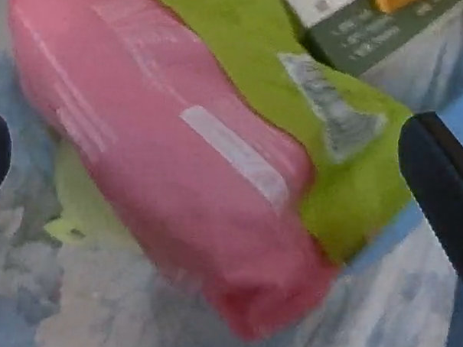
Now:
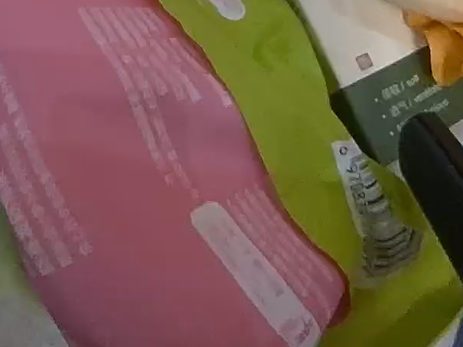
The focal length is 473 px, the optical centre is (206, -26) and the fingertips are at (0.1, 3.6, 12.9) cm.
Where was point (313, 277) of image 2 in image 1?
[279, 149]
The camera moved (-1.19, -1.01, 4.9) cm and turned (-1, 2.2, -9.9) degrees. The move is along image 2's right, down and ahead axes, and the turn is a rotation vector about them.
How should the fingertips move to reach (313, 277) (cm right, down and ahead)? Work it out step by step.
Same point in image 1: (279, 149)
Lens distortion: too large to triangulate
Depth ≈ 7.5 cm
Right of the camera ≈ 2.1 cm
Down from the camera ≈ 5.8 cm
Offset = (right, down, depth) - fingertips = (2.1, 5.8, 7.5) - (0.1, 3.6, 12.9) = (2.0, 2.2, -5.4) cm
Between the fingers? no
